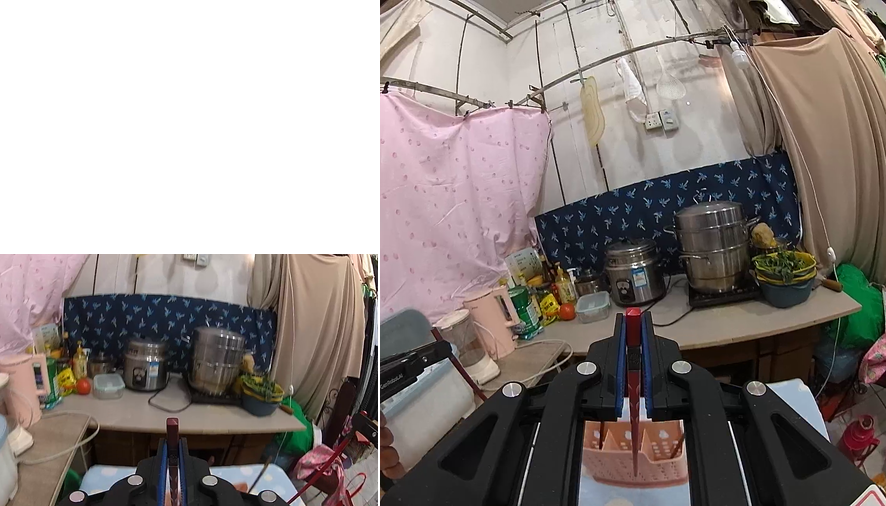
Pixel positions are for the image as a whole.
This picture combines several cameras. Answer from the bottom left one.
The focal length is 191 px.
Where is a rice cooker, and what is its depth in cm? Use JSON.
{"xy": [145, 369], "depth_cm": 93.1}
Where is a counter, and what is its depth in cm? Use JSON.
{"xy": [203, 422], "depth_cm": 79.9}
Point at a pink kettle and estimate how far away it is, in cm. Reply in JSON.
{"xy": [31, 385], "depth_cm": 54.3}
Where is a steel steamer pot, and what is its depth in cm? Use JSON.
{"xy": [217, 363], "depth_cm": 87.4}
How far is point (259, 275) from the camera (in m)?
1.05
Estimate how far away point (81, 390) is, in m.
0.88
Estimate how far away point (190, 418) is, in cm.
81.5
